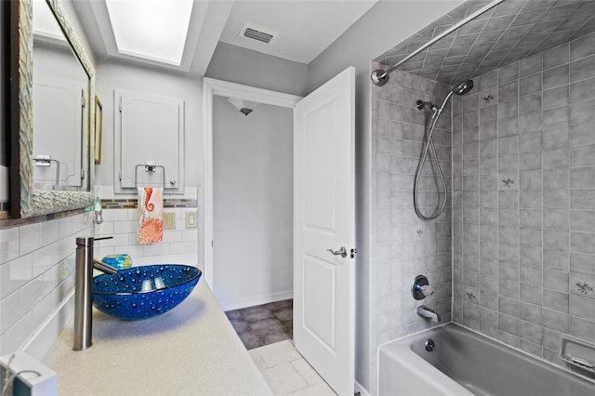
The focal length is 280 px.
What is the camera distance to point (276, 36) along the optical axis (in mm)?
2082

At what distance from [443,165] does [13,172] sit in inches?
88.7

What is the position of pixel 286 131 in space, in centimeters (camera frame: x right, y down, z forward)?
(-13, -82, 347)

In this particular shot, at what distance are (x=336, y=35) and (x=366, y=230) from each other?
144 centimetres

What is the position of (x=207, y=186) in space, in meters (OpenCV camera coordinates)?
(-0.64, -0.08, 2.00)

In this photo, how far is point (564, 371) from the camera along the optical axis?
152 cm

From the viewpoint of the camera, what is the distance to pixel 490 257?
1892 millimetres

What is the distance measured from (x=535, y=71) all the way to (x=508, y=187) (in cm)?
69

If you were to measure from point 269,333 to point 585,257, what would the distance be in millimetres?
2291

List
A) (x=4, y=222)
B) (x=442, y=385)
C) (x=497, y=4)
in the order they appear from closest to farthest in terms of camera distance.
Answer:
(x=4, y=222)
(x=497, y=4)
(x=442, y=385)

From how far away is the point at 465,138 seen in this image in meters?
2.04

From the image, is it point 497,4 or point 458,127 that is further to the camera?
point 458,127

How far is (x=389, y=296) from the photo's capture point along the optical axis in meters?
1.81

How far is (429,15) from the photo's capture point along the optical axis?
1386mm

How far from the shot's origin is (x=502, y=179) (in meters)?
1.83

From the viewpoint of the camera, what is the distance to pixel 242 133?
3.22 m

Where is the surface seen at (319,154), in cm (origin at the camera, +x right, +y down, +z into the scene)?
(16, -31, 201)

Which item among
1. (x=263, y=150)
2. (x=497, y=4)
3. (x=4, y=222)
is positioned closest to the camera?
(x=4, y=222)

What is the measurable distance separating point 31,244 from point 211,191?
1355mm

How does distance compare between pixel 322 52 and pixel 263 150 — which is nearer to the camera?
pixel 322 52

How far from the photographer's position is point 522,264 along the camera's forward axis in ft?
5.64

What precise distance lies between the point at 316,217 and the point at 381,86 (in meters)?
0.96
